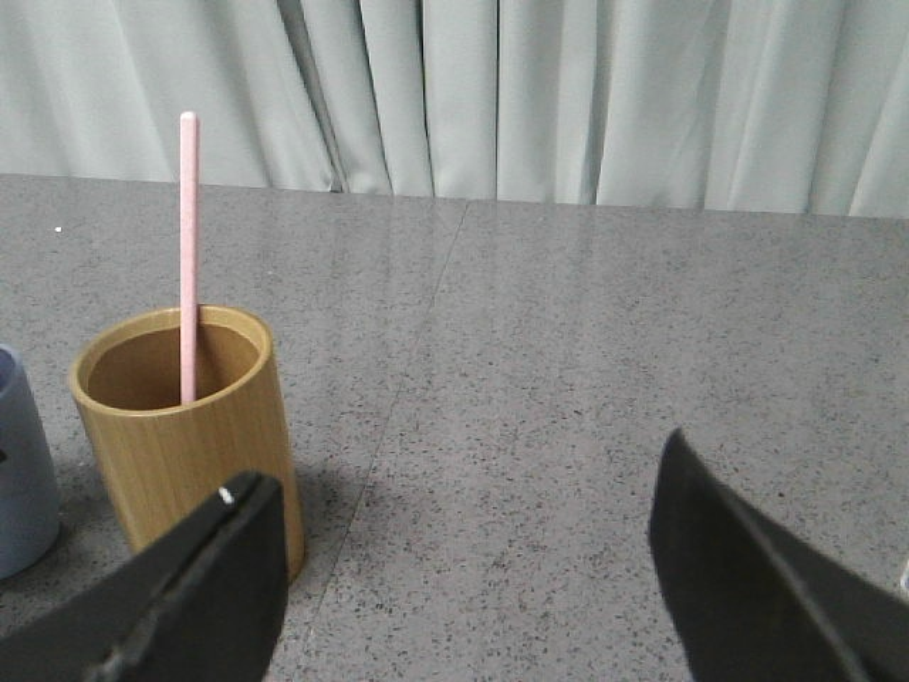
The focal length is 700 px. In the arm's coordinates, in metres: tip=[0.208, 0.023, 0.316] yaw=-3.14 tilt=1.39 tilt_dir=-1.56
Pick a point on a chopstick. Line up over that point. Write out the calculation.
Chopstick: at (186, 242)
Going straight down, the gripper lands: below the image
Error right in the image ≈ -0.121 m
Error up in the image ≈ 0.197 m
Image right, in the arm's axes = (cos(yaw), sin(yaw)) = (cos(-3.14), sin(-3.14)) = (-1.000, -0.002)
Image up, in the arm's axes = (-sin(yaw), cos(yaw)) = (0.002, -1.000)
Move = error right × image right + error up × image up = -0.121 × (-1.000, -0.002) + 0.197 × (0.002, -1.000) = (0.121, -0.197) m
Target = tip + move = (0.208, 0.023) + (0.121, -0.197) = (0.329, -0.174) m
Length of the move = √(0.121² + (-0.197)²) = 0.231 m
Lined up before the move (within 0.02 m)? 0.231 ≥ 0.02, so no
